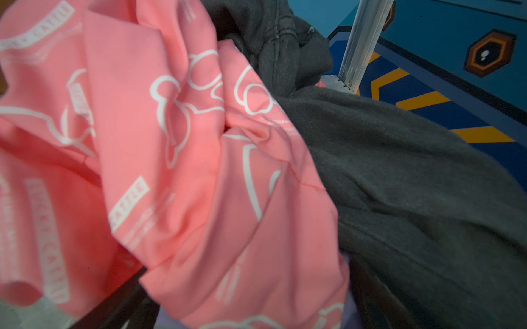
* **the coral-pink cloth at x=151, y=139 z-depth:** 62 millimetres
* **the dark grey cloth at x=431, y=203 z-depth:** 97 millimetres
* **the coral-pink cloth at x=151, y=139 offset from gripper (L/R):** 35 millimetres to the left
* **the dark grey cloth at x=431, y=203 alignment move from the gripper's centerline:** 92 millimetres to the right, then 24 millimetres up
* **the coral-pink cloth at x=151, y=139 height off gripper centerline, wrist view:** 65 millimetres up
